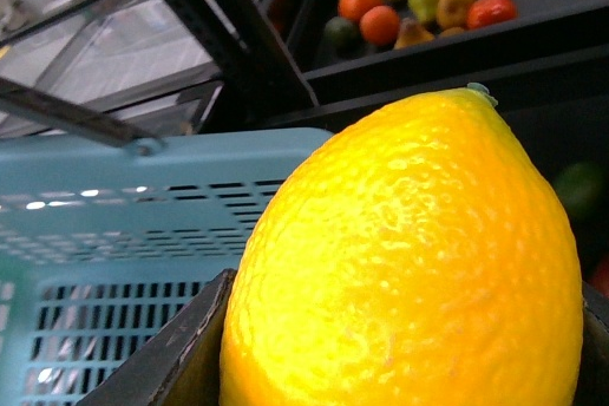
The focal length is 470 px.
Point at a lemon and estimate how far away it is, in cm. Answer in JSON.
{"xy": [404, 295], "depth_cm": 6.5}
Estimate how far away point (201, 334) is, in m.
0.075
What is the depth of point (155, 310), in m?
0.415
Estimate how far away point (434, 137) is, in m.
0.075
